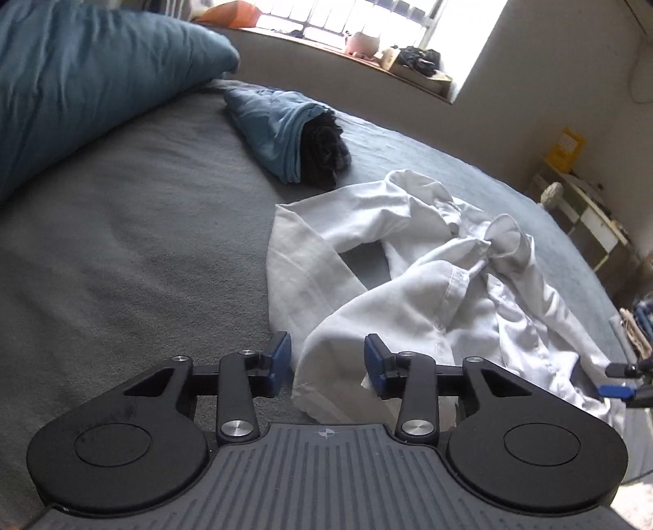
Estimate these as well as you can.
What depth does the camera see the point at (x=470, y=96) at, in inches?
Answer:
approximately 53 in
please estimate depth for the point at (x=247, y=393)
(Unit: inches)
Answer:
approximately 3 in
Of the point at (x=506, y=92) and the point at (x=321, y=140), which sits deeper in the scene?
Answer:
the point at (x=506, y=92)
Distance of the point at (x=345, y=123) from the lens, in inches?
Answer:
approximately 29 in
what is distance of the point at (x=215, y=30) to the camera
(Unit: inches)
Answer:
approximately 42 in
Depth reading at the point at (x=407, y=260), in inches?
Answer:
approximately 15 in
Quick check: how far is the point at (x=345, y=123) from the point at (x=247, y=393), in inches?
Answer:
approximately 30 in
